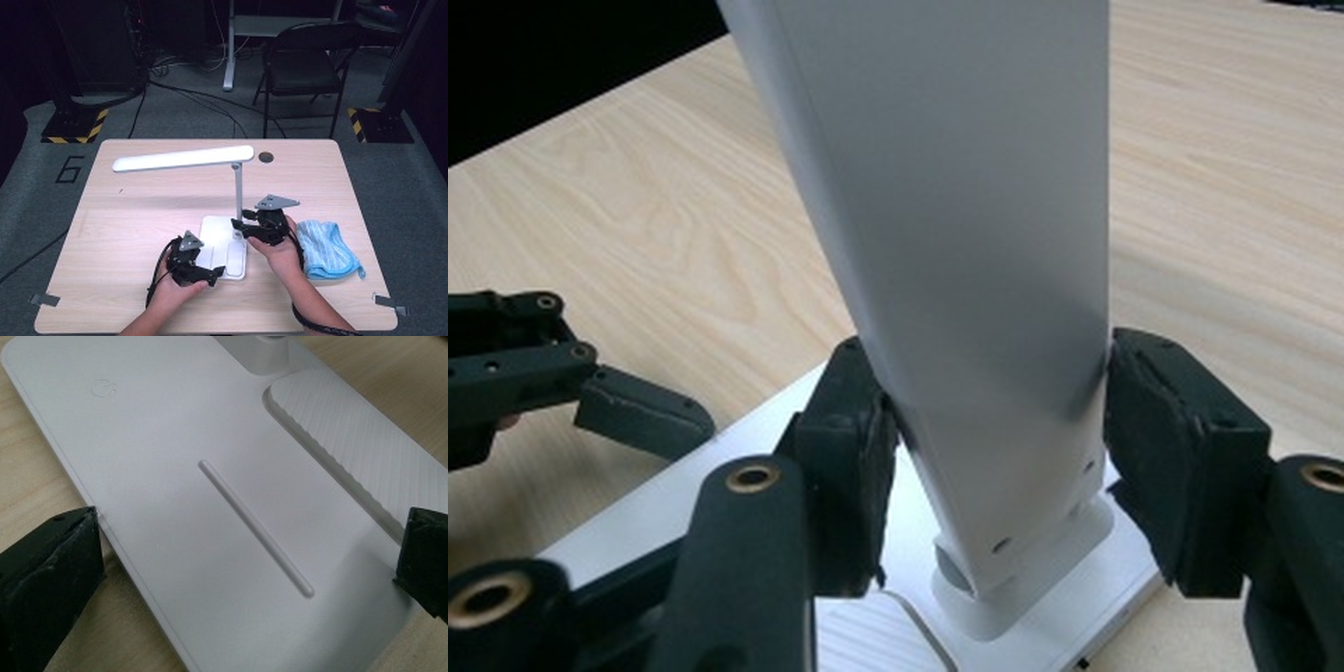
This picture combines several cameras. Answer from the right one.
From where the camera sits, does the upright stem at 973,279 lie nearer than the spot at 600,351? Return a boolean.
true

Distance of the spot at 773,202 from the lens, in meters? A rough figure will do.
0.32m

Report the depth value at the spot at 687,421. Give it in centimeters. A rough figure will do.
20cm

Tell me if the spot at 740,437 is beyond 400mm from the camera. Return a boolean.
false

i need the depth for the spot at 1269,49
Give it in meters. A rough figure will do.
0.32m

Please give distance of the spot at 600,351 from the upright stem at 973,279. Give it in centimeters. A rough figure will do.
24cm

